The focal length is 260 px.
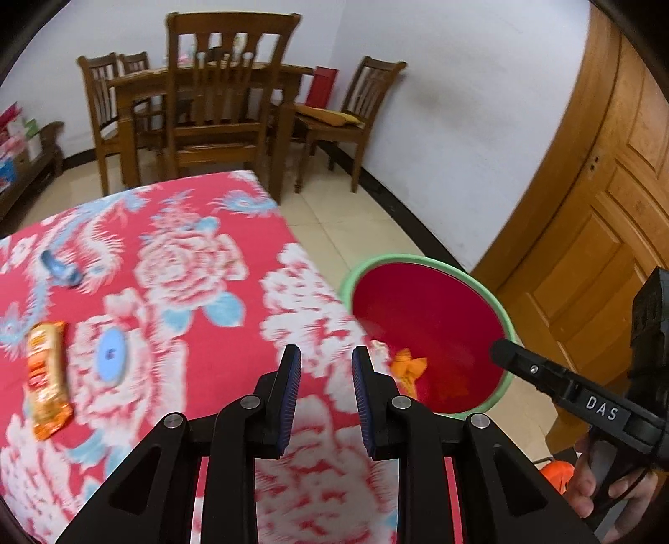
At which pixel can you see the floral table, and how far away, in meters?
[201, 260], 0.237 meters

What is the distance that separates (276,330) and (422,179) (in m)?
1.317

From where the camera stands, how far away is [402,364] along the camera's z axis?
48.1 centimetres

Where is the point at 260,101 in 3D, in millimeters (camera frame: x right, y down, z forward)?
(-239, -649, 712)

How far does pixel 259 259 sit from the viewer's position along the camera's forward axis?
25.5 centimetres

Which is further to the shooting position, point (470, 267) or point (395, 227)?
point (395, 227)

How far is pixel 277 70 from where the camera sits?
2.042 ft

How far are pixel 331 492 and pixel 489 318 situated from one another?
0.320 meters

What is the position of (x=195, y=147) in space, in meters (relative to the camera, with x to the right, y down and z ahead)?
(-0.488, -0.506, 0.750)

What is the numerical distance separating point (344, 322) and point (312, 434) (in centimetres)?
10.1

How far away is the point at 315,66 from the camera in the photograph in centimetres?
166.7

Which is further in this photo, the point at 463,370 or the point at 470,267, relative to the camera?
the point at 470,267

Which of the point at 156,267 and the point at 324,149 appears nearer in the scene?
the point at 156,267

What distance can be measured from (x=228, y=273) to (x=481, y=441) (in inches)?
9.18

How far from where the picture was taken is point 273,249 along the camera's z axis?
27.1 centimetres

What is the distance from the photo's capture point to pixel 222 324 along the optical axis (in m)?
0.196

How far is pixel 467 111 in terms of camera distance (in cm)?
85.5

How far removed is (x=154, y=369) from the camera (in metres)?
0.153
